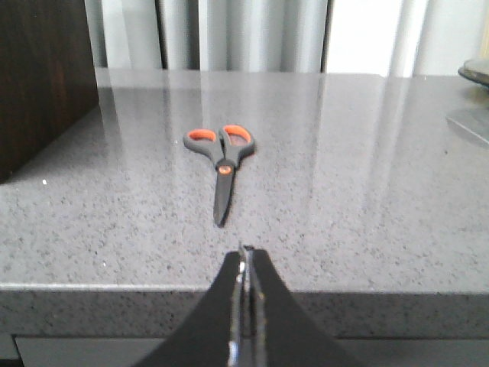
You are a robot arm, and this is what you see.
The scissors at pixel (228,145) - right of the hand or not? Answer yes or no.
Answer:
no
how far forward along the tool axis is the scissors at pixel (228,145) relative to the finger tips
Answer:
approximately 28.5 centimeters
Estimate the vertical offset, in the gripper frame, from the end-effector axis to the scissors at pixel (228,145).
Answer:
down: 3.9 centimeters
